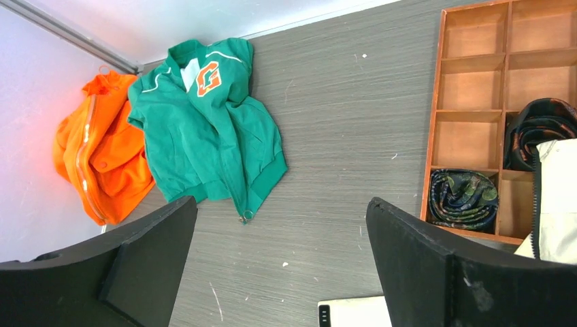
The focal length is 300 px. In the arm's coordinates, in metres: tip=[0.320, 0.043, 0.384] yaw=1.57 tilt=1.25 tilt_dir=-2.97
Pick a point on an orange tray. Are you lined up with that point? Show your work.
Orange tray: at (435, 101)
Going straight down, the gripper lands at: (392, 245)
Offset right in the picture ~ 0.095 m
Offset up in the picture ~ 0.201 m
Picture right, in the arm's axes = (cos(yaw), sin(yaw)) = (cos(1.57), sin(1.57)) = (0.001, 1.000)
Picture up, in the arm's axes = (-sin(yaw), cos(yaw)) = (-1.000, 0.001)
Move = offset right * picture right + offset up * picture up = 0.095 * (0.001, 1.000) + 0.201 * (-1.000, 0.001) = (-0.201, 0.095) m
New position = tip + move = (0.320, 0.043) + (-0.201, 0.095) = (0.119, 0.138) m
Distance to move = sqrt((-0.201)**2 + 0.095**2) = 0.222 m
Lined up (within 0.02 m)? 0.222 >= 0.02, so no
